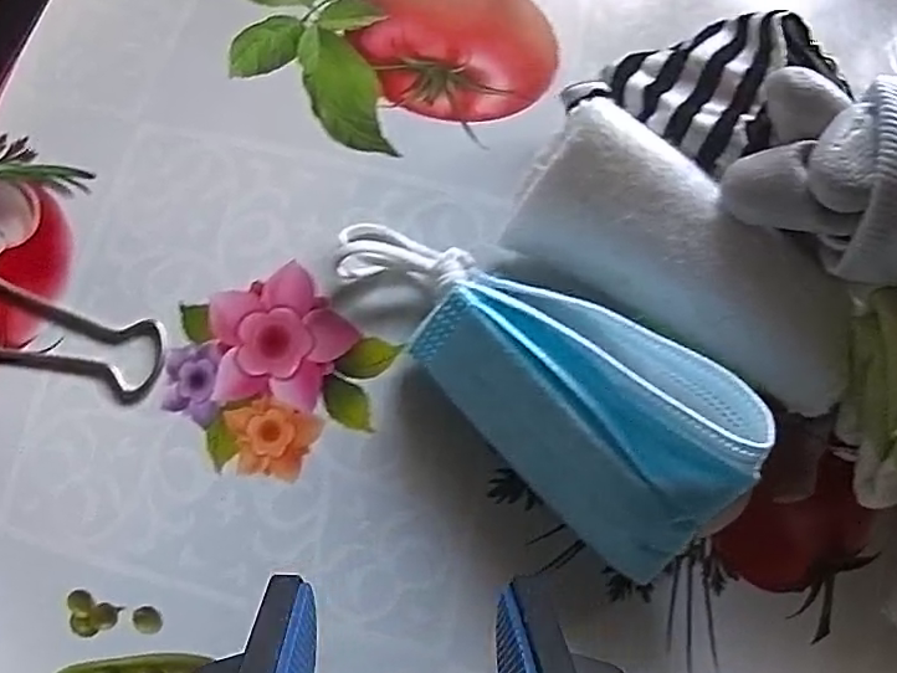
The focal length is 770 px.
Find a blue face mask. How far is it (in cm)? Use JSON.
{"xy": [644, 443], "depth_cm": 16.6}
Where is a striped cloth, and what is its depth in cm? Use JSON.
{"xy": [692, 91], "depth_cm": 18.3}
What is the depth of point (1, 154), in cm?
20.5
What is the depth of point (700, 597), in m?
0.191
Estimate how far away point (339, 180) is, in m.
0.211
